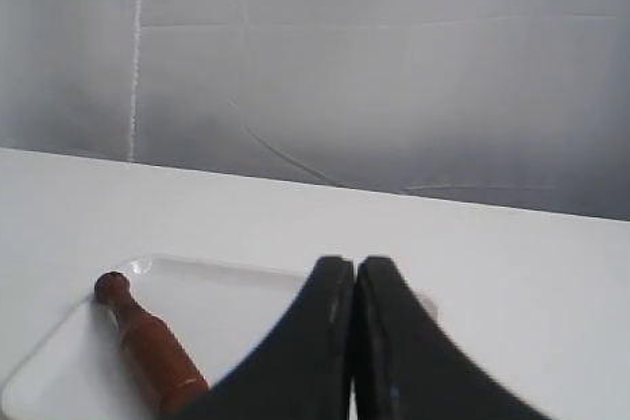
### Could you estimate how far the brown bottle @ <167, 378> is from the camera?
39.9 centimetres

